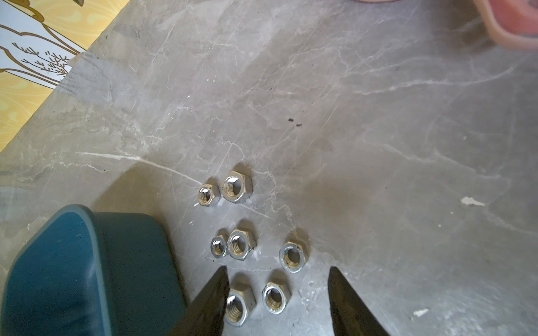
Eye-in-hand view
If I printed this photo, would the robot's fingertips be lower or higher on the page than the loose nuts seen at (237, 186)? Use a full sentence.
In the photo, the robot's fingertips appear lower than the loose nuts seen at (237, 186).
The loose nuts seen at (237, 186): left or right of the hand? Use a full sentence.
Horizontally, the loose nuts seen at (237, 186) is offset from the gripper to the left.
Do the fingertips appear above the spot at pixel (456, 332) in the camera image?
Yes.
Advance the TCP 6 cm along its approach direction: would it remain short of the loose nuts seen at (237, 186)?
Yes.
